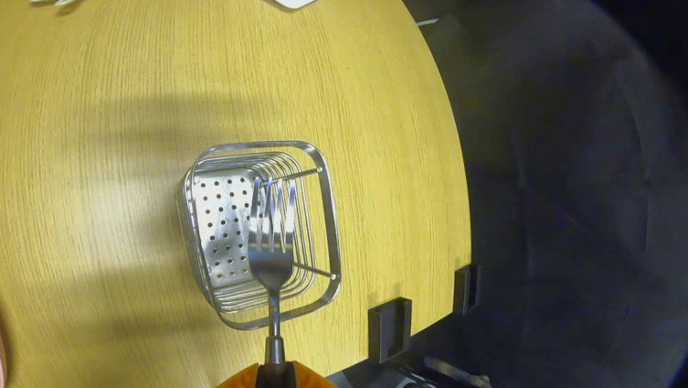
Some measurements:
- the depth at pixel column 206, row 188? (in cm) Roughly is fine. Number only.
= 22
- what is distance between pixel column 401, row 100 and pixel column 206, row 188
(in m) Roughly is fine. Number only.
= 0.30
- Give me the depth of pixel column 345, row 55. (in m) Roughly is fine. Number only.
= 0.35
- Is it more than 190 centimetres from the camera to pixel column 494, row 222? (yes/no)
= No.
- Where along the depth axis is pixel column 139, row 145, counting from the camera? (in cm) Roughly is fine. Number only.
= 20
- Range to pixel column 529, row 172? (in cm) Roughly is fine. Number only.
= 65
